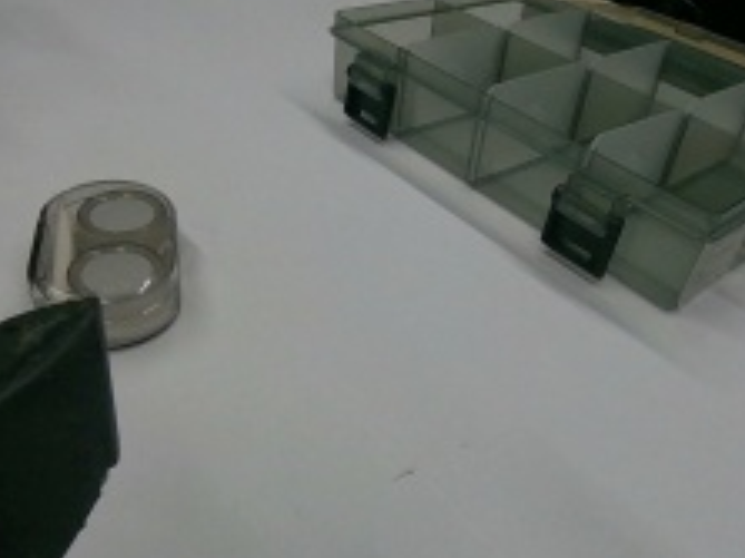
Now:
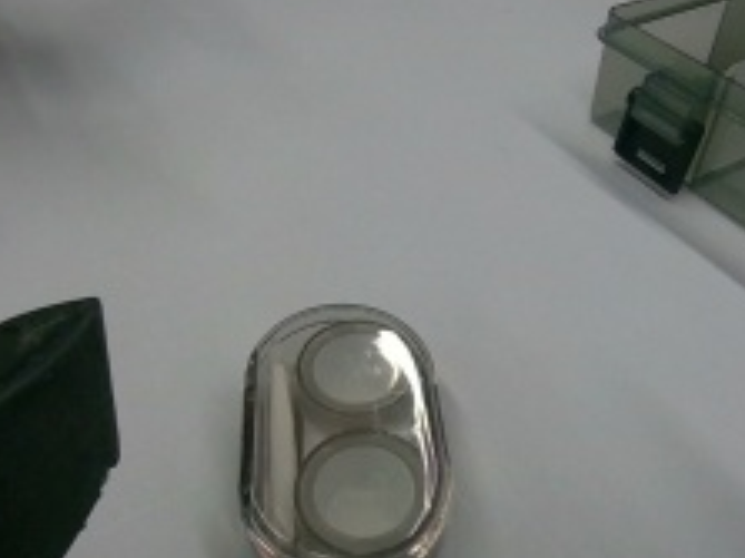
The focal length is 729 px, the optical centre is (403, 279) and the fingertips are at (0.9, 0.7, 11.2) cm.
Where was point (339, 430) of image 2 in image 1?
[105, 243]
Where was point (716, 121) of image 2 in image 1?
[405, 84]
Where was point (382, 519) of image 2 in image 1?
[129, 287]
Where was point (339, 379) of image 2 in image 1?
[109, 219]
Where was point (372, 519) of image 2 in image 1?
[122, 286]
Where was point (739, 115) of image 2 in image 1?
[420, 78]
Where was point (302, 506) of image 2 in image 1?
[72, 280]
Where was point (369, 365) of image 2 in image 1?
[132, 213]
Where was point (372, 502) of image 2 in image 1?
[123, 280]
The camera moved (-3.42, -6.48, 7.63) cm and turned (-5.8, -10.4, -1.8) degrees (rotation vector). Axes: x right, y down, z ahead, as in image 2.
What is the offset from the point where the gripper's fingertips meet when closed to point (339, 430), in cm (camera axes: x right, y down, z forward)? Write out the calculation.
In image 1: (105, 243)
Lens distortion: small
With the camera's turn undone = (105, 243) rotated by (5.8, 10.4, 1.8) degrees = (250, 165)
Shift in y = 165 - 430 = -265 px
Pixels from centre = 165 - 279 = -114 px
Depth = (focal length * move down - pixels from centre * move ahead) / shift = (729 * (-6.48) - (-114) * 7.63) / (-265) = (-4723.92 - (-869.82)) / (-265) = -3854.1 / (-265) = 14.5 cm
Right of the camera = (x - centre x) * depth / focal length = (339 - 403) * 14.5 / 729 = -1.3 cm
Down from the camera = (y - centre y) * depth / focal length = (430 - 279) * 14.5 / 729 = 3.0 cm
Offset = (right, down, depth) - fingertips = (-1.3, 3.0, 14.5) - (0.9, 0.7, 11.2) = (-2.2, 2.3, 3.3) cm
Would closing now pinch that exact spot? no
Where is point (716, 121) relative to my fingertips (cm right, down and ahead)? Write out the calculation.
In image 1: (405, 84)
Lens distortion: small
With the camera's turn undone = (405, 84) rotated by (5.8, 10.4, 1.8) degrees = (549, 0)
Shift in x = 549 - 716 = -167 px
Pixels from centre = 549 - 403 = 146 px
Depth = (focal length * move right - pixels from centre * move ahead) / shift = (729 * (-3.42) - 146 * 7.63) / (-167) = (-2493.18 - 1113.98) / (-167) = -3607.16 / (-167) = 21.6 cm
Right of the camera = (x - centre x) * depth / focal length = (716 - 403) * 21.6 / 729 = 9.3 cm
Down from the camera = (y - centre y) * depth / focal length = (121 - 279) * 21.6 / 729 = -4.7 cm
Offset = (right, down, depth) - fingertips = (9.3, -4.7, 21.6) - (0.9, 0.7, 11.2) = (8.4, -5.4, 10.4) cm
Would closing now pinch that exact spot? no
